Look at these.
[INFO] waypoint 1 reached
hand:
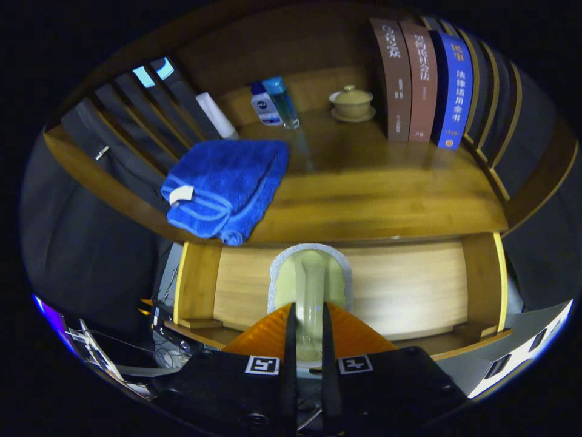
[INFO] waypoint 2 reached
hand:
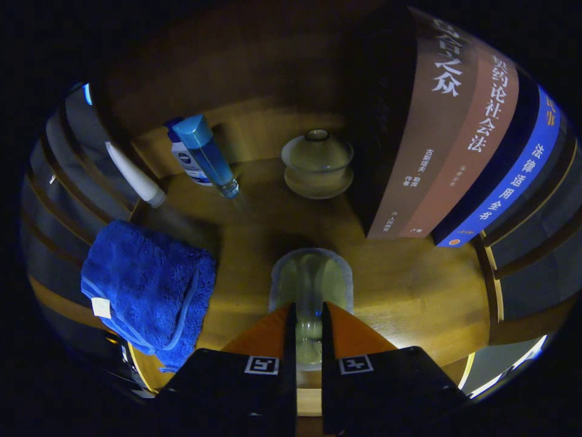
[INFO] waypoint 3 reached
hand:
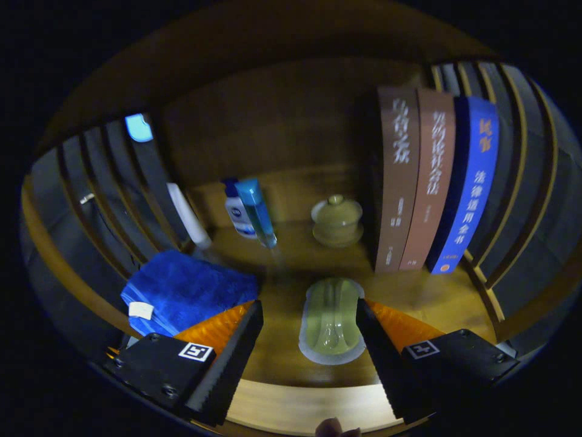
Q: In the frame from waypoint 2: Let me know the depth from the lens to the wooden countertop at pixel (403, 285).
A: 167 mm
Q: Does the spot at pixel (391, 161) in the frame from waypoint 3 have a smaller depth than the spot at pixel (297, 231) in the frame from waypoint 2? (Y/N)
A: Y
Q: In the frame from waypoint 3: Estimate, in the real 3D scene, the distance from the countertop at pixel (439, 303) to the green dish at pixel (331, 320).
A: 155 mm
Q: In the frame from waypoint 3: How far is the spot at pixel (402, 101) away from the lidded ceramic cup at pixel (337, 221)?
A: 209 mm
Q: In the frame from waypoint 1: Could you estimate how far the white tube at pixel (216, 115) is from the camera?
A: 353 mm
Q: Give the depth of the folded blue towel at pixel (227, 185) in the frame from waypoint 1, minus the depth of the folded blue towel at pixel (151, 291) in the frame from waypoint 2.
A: 114 mm
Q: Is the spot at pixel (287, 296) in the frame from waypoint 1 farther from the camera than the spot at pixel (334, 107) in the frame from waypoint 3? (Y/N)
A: N
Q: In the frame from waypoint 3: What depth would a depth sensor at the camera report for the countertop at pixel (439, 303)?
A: 180 mm
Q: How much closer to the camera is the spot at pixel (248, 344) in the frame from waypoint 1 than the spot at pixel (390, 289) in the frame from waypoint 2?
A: 90 mm
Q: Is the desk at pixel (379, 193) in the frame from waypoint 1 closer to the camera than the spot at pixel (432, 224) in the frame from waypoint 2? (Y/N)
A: N
